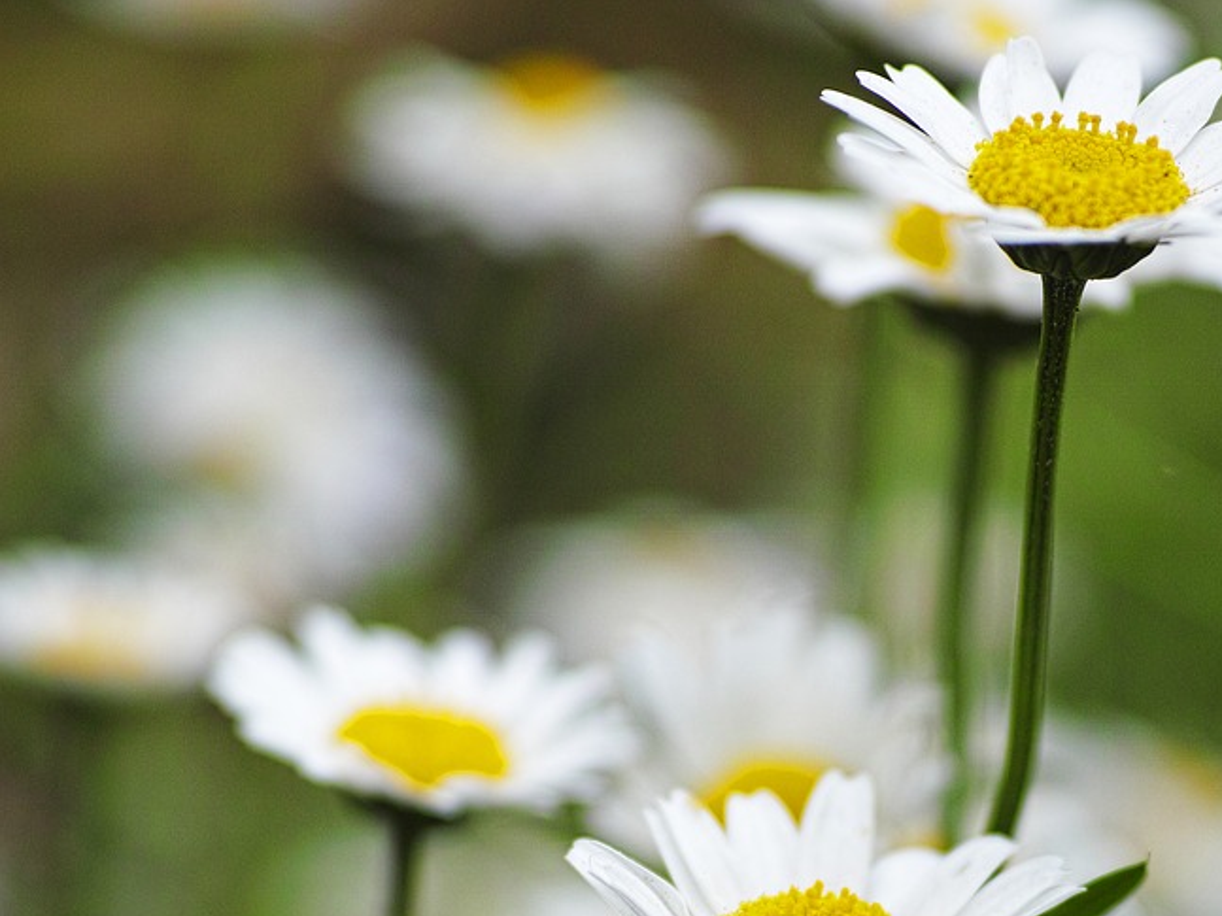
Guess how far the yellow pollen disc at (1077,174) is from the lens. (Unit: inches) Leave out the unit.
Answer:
8.9
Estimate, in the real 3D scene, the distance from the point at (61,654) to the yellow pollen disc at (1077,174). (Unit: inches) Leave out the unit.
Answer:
6.8
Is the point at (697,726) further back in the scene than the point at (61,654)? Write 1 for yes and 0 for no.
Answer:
0
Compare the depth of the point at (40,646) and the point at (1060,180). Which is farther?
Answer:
point at (40,646)
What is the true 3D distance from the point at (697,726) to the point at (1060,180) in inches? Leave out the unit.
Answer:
3.7
